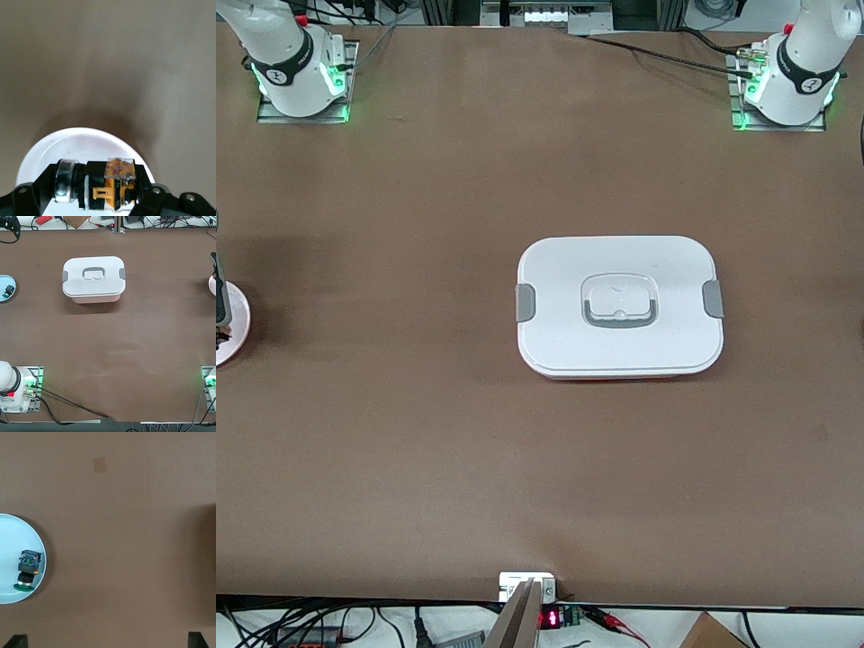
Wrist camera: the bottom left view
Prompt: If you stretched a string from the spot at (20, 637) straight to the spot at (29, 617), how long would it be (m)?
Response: 0.469 m

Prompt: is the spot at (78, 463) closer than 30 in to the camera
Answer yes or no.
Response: Yes

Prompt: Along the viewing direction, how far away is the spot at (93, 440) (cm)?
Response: 53.0 cm

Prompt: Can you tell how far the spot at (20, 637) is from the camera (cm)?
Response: 14.6 cm

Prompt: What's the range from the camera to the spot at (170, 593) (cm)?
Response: 55.2 cm

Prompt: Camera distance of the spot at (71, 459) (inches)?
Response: 21.2 in

